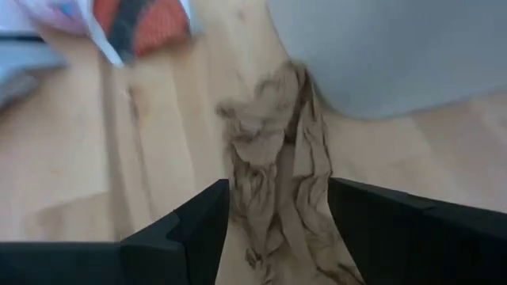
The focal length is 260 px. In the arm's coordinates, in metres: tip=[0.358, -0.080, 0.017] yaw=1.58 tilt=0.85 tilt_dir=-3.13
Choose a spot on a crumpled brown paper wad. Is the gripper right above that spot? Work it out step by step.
Crumpled brown paper wad: pixel (276, 174)
Where the gripper would land: (276, 198)
Gap right in the picture ≈ 0.001 m
Gap up in the picture ≈ 0.012 m
Picture right, in the arm's axes = (cos(yaw), sin(yaw)) = (cos(1.58), sin(1.58)) = (-0.009, 1.000)
Picture up, in the arm's axes = (-sin(yaw), cos(yaw)) = (-1.000, -0.009)
Move = gap right · picture right + gap up · picture up = 0.001 · (-0.009, 1.000) + 0.012 · (-1.000, -0.009) = (-0.012, 0.001) m
Target = tip + move = (0.358, -0.080) + (-0.012, 0.001) = (0.346, -0.079) m
Length of the move = √((-0.012)² + 0.001²) = 0.012 m
Lined up (within 0.02 m)? 0.012 < 0.02, so yes
